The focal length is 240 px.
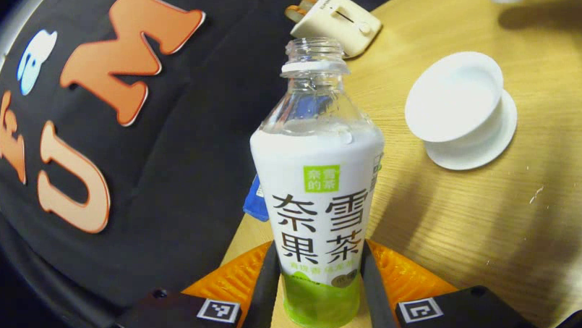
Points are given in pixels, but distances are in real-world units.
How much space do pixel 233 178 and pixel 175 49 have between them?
0.386 metres

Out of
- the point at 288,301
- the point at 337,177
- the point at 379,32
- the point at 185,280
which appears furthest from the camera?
the point at 185,280

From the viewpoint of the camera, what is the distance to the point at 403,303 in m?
0.065

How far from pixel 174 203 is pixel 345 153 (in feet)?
1.879

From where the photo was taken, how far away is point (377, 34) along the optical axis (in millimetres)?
388

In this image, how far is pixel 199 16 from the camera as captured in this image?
41.1 cm

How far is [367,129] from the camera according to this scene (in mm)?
79

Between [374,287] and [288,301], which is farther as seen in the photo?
[288,301]

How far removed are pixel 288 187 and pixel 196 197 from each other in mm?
532

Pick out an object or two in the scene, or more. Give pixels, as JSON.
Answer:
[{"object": "open teacup", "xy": [459, 98]}, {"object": "uncapped water bottle", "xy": [317, 193]}]

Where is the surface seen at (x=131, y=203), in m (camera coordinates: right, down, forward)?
(-0.423, 0.129, 0.494)

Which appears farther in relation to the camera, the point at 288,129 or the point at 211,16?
the point at 211,16

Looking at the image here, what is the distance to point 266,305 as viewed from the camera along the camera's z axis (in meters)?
0.084

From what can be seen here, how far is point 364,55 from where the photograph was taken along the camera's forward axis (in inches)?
15.71

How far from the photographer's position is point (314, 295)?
4.23 inches

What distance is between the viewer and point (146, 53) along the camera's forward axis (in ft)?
1.325

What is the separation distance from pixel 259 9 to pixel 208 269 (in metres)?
0.842

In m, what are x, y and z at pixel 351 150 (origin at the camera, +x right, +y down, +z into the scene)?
(0.020, -0.005, 0.073)
